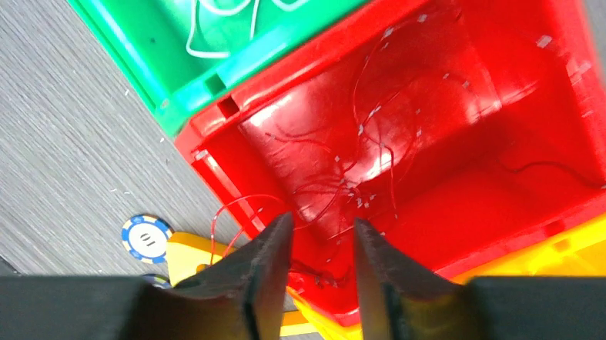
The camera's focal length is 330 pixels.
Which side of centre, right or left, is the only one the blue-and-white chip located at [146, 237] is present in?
left
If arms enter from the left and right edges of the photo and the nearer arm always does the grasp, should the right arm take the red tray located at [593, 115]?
yes
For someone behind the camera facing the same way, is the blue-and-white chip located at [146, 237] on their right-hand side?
no
